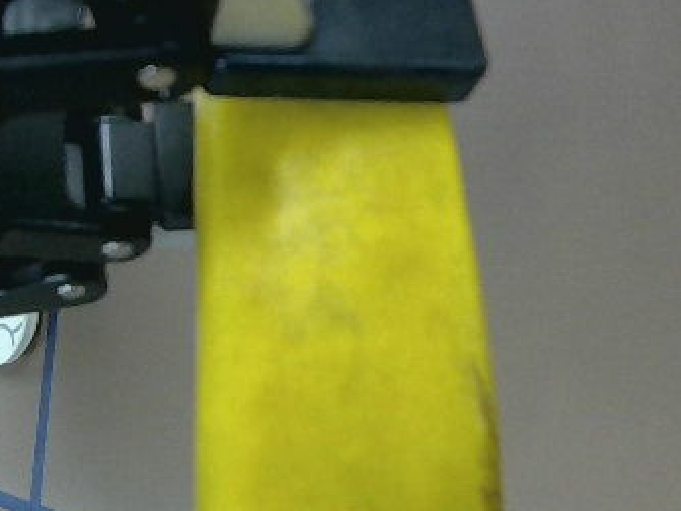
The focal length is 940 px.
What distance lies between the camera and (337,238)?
0.405 ft

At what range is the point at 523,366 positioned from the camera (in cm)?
36.2

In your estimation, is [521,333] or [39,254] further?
[521,333]

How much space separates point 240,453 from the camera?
4.50 inches

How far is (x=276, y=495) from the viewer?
4.42 inches

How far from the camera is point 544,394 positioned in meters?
0.36

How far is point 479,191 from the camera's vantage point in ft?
1.24

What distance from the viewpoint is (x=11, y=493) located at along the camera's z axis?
1.851ft

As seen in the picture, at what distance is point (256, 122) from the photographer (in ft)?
0.42

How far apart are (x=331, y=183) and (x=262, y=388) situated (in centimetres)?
2.9

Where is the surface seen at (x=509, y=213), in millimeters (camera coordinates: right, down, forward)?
(65, -16, 370)

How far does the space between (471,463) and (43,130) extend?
0.299 feet

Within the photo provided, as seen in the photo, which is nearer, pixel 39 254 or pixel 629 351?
pixel 39 254

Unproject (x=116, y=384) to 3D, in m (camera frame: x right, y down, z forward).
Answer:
(-0.124, 0.071, 0.510)

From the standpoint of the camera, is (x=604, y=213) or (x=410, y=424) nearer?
(x=410, y=424)

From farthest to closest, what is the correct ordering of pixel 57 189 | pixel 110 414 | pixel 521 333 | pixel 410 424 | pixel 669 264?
pixel 110 414
pixel 521 333
pixel 669 264
pixel 57 189
pixel 410 424

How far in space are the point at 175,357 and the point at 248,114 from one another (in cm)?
36.8

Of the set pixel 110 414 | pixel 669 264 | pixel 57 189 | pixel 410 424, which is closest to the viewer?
pixel 410 424

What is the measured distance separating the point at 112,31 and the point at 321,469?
2.35 inches

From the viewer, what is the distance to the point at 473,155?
0.38 m

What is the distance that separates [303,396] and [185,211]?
0.186 feet

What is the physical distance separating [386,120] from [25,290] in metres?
0.08

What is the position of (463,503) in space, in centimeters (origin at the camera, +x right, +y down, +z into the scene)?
(1.5, 3.0, 11.5)
